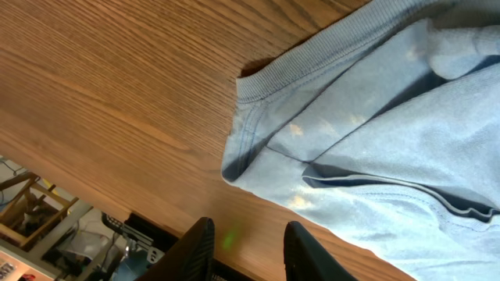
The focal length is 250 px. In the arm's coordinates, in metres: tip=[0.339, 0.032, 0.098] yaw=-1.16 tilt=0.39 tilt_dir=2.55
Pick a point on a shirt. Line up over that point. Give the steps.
Shirt: at (375, 133)
Spot straight below the gripper: (300, 102)
Error right in the picture: about 0.051 m
Error up in the picture: about -0.013 m
Picture right, in the arm's axes = (cos(yaw), sin(yaw)) = (cos(-1.16), sin(-1.16)) = (0.399, -0.917)
Picture up, in the arm's axes = (-sin(yaw), cos(yaw)) = (0.917, 0.399)
Move = error right * picture right + error up * picture up = 0.051 * (0.399, -0.917) + (-0.013) * (0.917, 0.399) = (0.008, -0.052) m
Target = tip + move = (0.339, 0.032) + (0.008, -0.052) = (0.347, -0.020) m
Length of the move = sqrt(0.008^2 + (-0.052)^2) = 0.053 m
Already lined up (within 0.02 m)? 0.053 >= 0.02, so no
